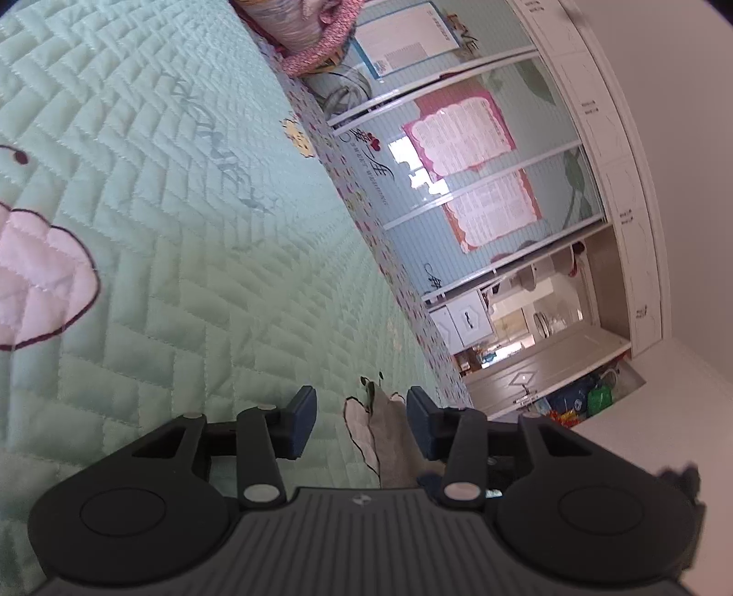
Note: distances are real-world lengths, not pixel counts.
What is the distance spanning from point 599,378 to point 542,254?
1.259 meters

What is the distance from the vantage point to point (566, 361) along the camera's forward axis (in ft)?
8.380

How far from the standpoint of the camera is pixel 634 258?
6.616ft

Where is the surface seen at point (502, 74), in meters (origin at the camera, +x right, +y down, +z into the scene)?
(0.928, -1.537, 1.691)

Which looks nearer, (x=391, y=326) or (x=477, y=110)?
(x=391, y=326)

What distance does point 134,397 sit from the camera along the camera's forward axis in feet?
0.291

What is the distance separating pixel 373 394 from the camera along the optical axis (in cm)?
28.8

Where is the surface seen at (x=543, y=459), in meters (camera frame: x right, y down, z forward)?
(0.043, 0.034, 0.067)

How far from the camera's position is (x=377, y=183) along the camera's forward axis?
6.691 ft

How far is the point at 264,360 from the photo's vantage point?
0.171 meters

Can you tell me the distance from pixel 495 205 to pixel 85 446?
231.8 cm

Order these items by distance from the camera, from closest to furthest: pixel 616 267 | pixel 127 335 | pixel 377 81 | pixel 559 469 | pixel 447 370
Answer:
pixel 559 469
pixel 127 335
pixel 447 370
pixel 377 81
pixel 616 267

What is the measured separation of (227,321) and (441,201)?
2.112m

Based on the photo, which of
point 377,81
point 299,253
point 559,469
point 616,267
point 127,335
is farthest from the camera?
point 616,267

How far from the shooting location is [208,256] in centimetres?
15.9

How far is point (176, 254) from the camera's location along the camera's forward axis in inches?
5.35

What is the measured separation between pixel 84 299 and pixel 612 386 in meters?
3.205

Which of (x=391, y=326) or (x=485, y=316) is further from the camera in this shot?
(x=485, y=316)

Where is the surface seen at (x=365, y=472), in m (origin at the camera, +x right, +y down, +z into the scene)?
(0.004, 0.109, 0.215)

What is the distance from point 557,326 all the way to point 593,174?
169.4 centimetres

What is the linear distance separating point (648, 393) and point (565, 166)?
6.201 feet

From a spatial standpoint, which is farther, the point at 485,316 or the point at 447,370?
the point at 485,316

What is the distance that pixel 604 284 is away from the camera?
242.9 cm
